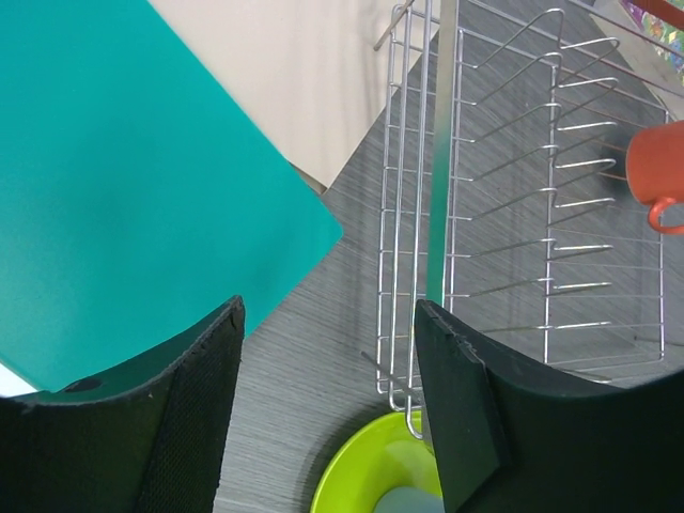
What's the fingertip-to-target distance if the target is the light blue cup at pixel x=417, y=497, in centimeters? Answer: Around 23.6 centimeters to the light blue cup at pixel x=417, y=497.
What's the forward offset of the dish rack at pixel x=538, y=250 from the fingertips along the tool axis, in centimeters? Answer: Estimated 18.4 centimeters.
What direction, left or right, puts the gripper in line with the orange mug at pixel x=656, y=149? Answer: Right, judging by the image.
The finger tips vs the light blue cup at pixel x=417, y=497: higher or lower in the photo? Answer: In the photo, the finger tips appear higher than the light blue cup at pixel x=417, y=497.
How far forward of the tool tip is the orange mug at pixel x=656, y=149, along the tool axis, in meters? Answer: Around 0.255 meters to go.
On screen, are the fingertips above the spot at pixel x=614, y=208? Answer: No.
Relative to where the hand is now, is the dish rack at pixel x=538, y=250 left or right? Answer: From what I can see, right.
